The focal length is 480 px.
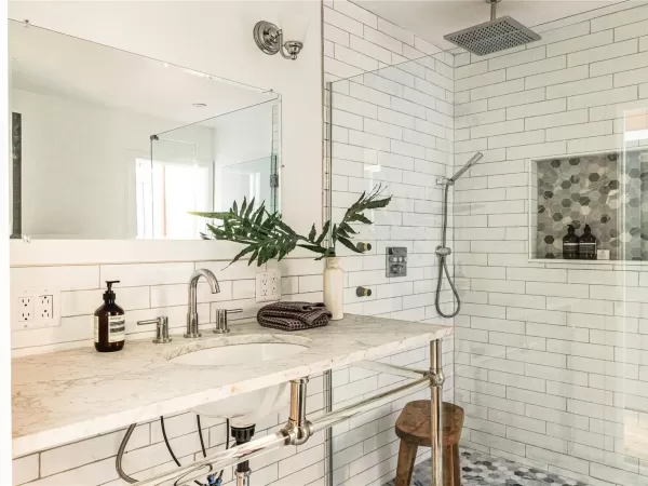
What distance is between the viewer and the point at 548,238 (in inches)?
82.9

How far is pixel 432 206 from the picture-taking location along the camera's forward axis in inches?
93.7

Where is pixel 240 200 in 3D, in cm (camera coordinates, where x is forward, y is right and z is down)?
(183, -32, -16)

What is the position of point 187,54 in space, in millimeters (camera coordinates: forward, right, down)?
(1666, -469, -647)

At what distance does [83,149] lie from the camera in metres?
1.40

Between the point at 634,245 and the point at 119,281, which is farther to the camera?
the point at 634,245

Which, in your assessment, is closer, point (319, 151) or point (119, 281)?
point (119, 281)

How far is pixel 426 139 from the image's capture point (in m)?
2.42

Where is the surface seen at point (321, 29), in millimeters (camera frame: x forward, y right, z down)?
(2198, -12, -967)

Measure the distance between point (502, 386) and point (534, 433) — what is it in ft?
0.78

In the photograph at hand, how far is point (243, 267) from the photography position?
5.99ft

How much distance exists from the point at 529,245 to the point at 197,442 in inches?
62.4

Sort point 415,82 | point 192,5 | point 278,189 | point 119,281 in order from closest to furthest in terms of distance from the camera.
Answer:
point 119,281, point 192,5, point 278,189, point 415,82

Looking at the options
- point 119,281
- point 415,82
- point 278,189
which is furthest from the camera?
point 415,82

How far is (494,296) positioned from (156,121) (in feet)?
5.41

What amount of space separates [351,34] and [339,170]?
681 millimetres

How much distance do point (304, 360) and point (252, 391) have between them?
0.48ft

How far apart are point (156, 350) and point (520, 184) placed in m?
1.68

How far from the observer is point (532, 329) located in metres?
2.19

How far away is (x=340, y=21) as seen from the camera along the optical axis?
90.2 inches

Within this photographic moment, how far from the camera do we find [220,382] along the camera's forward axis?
102cm

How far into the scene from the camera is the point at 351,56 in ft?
7.74

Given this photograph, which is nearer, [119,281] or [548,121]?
[119,281]
